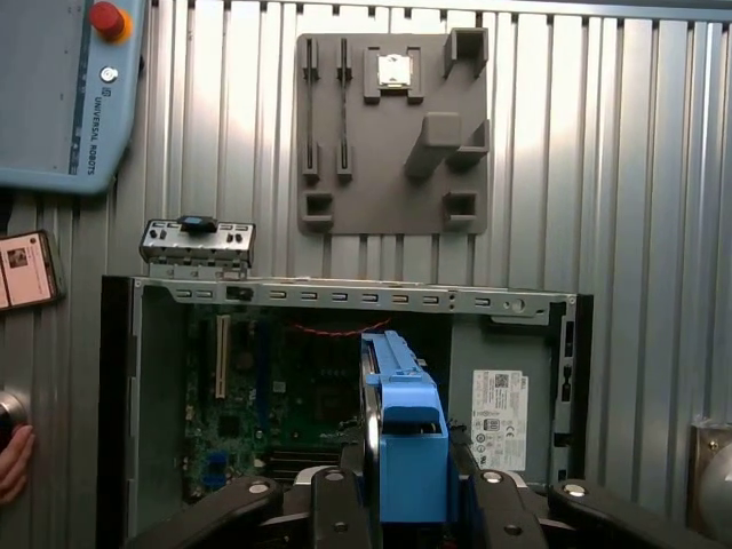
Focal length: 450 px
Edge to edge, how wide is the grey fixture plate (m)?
0.203m
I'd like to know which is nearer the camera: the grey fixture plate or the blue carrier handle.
the blue carrier handle
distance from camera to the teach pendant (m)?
0.463m
